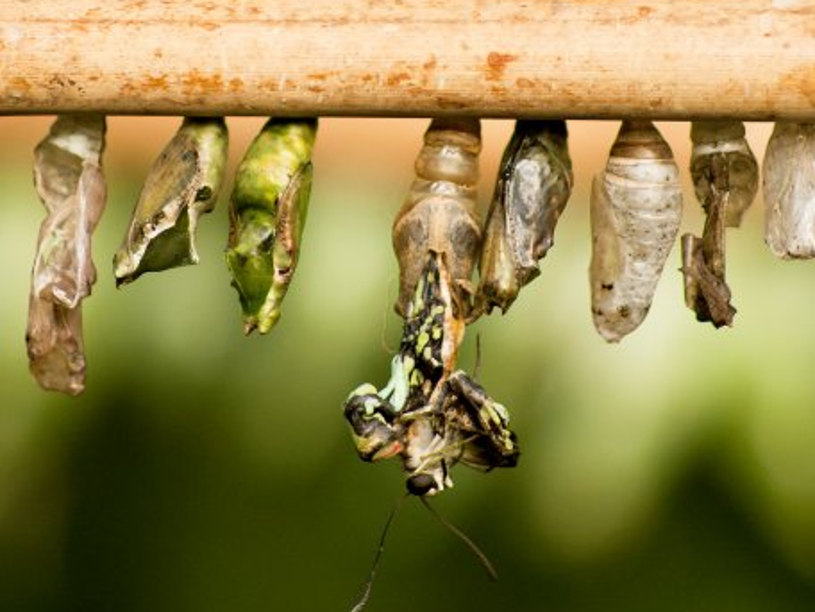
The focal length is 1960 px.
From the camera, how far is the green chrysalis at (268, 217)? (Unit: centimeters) 26.5 centimeters.
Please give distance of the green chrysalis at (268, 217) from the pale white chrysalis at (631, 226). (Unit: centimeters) 4.9 centimeters.
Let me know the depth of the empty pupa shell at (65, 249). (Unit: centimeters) 27.1 centimeters.
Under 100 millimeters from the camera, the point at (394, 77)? No.
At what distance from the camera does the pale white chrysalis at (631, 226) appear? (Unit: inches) 10.4 inches.
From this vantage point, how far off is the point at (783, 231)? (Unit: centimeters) 26.5 centimeters.
